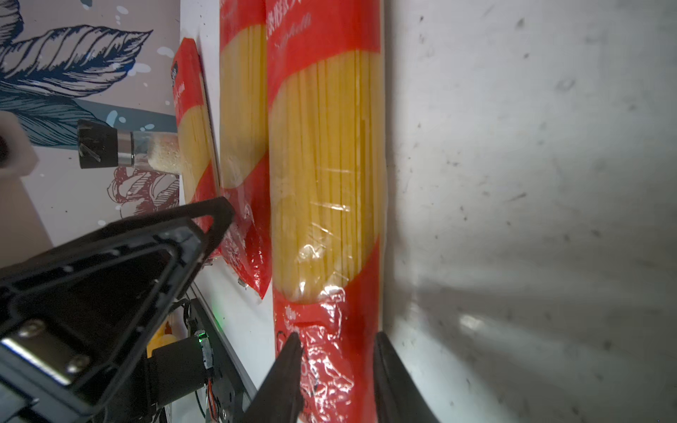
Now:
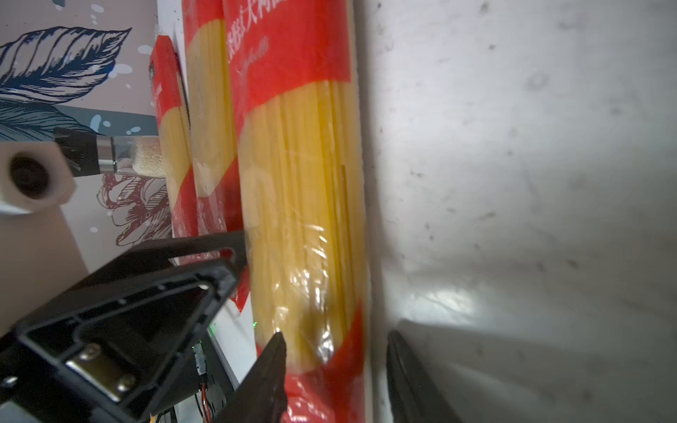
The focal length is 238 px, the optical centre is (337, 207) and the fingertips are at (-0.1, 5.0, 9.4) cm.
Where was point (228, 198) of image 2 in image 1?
[256, 190]
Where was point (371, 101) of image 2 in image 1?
[410, 100]
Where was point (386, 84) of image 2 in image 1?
[426, 86]
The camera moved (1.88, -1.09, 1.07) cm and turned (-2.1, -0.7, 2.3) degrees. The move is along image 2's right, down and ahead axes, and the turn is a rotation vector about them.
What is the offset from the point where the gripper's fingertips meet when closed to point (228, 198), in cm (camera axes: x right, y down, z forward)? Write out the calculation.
Same point in image 1: (256, 190)
Lens distortion: small
With the camera's turn undone = (256, 190) rotated by (2.1, 0.7, -2.3) degrees = (258, 185)
Disparity in x = 258 − 228 = 30 px
Pixels from centre = 258 − 337 = -79 px
Depth = (focal length × move right − pixels from centre × move ahead) / disparity = (238 × 1.88 − (-79) × 1.07) / 30 = (447.44 − (-84.53)) / 30 = 531.97 / 30 = 17.7 cm
Right of the camera = (x − centre x) × depth / focal length = (228 − 337) × 17.7 / 238 = -8.1 cm
Down from the camera = (y − centre y) × depth / focal length = (198 − 207) × 17.7 / 238 = -0.7 cm
Offset = (right, down, depth) − fingertips = (-8.1, -0.7, 17.7) − (-0.1, 5.0, 9.4) = (-8.0, -5.7, 8.3) cm
Between the fingers? no
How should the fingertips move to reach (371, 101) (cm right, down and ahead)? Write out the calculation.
Same point in image 1: (410, 100)
Lens distortion: small
With the camera's turn undone = (410, 100) rotated by (2.1, 0.7, -2.3) degrees = (410, 86)
Disparity in x = 410 − 371 = 39 px
Pixels from centre = 410 − 337 = 73 px
Depth = (focal length × move right − pixels from centre × move ahead) / disparity = (238 × 1.88 − 73 × 1.07) / 39 = (447.44 − 78.11) / 39 = 369.33 / 39 = 9.5 cm
Right of the camera ≈ 1.4 cm
Down from the camera ≈ -4.0 cm
Offset = (right, down, depth) − fingertips = (1.4, -4.0, 9.5) − (-0.1, 5.0, 9.4) = (1.5, -9.0, 0.1) cm
Between the fingers? no
